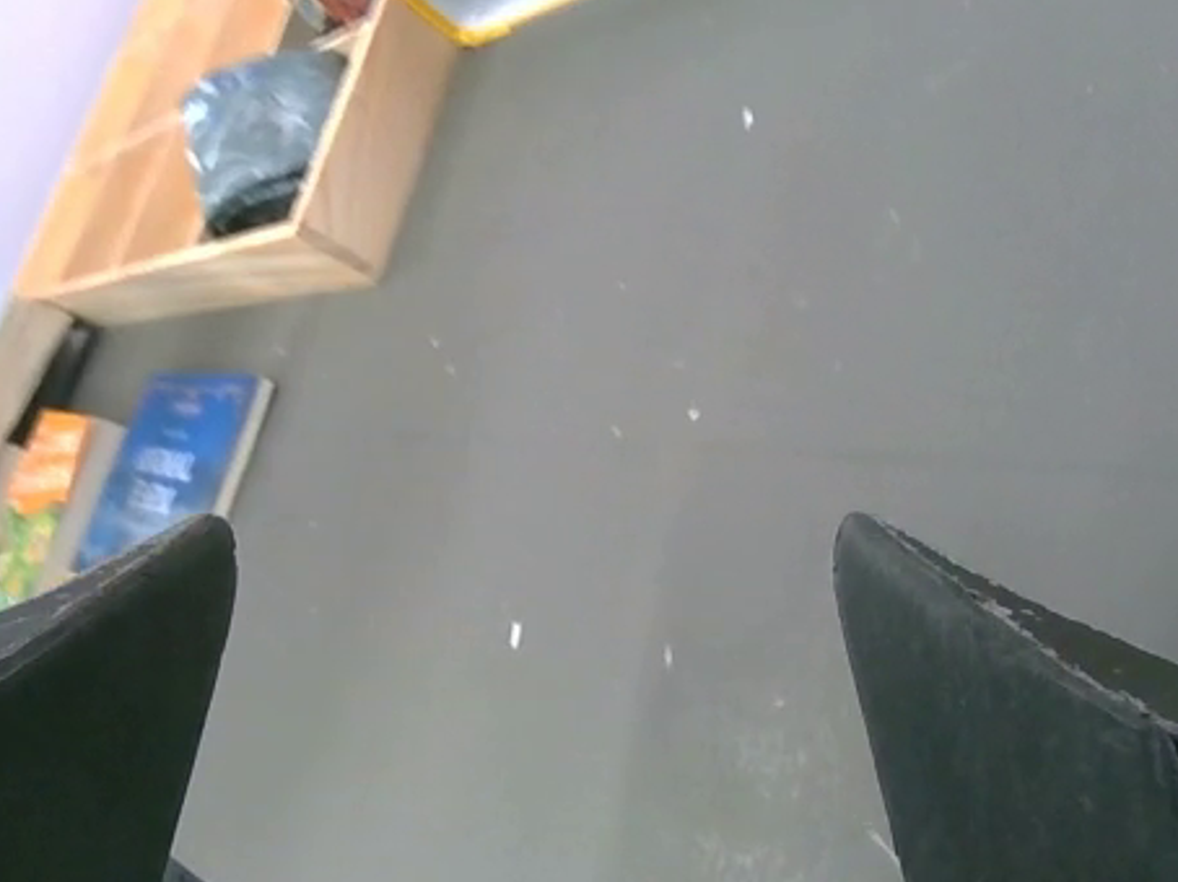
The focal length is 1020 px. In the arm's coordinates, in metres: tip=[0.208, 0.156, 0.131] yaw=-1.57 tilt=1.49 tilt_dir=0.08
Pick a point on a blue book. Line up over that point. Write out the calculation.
Blue book: at (198, 421)
Spot straight below the gripper: (916, 716)
Offset right in the image ≈ -0.346 m
Offset up in the image ≈ 0.218 m
Image right, in the arm's axes = (cos(yaw), sin(yaw)) = (cos(-1.57), sin(-1.57)) = (0.001, -1.000)
Image up, in the arm's axes = (-sin(yaw), cos(yaw)) = (1.000, 0.001)
Move = offset right × image right + offset up × image up = -0.346 × (0.001, -1.000) + 0.218 × (1.000, 0.001) = (0.218, 0.346) m
Target = tip + move = (0.208, 0.156) + (0.218, 0.346) = (0.426, 0.502) m
Distance to move = √(0.218² + 0.346²) = 0.409 m
Lined up before the move (within 0.02 m)? 0.409 ≥ 0.02, so no
